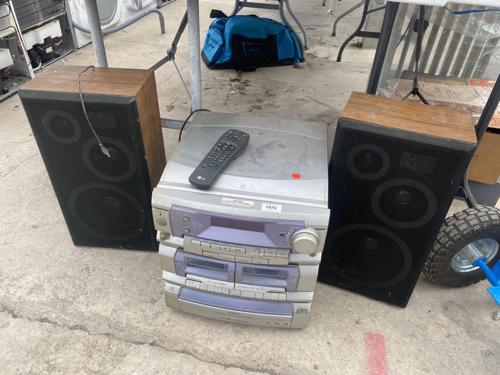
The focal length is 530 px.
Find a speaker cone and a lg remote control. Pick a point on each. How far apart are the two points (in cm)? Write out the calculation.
Speaker cone: pixel (370, 255), depth: about 129.8 cm
Lg remote control: pixel (219, 158), depth: about 120.0 cm
Gap across the image: about 43.3 cm
Depth gap = 129.8 - 120.0 = 9.8 cm
Distance = sqrt(gap across the image^2 + depth gap^2) = sqrt(43.3^2 + 9.8^2) = 44.4 cm
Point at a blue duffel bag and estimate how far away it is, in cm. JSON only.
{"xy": [249, 43], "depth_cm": 256.4}
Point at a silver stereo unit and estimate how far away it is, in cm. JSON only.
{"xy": [245, 223], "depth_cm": 112.7}
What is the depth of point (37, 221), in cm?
160.7
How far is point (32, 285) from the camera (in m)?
1.41
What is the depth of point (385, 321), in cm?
135.0
